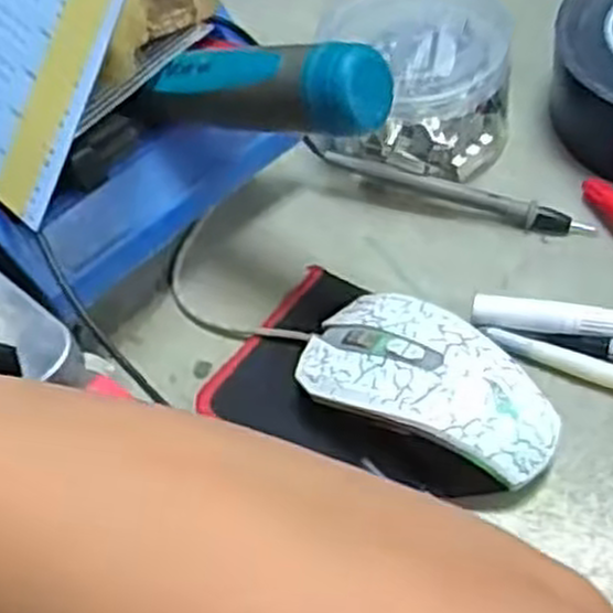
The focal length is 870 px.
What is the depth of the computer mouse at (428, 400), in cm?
37.2
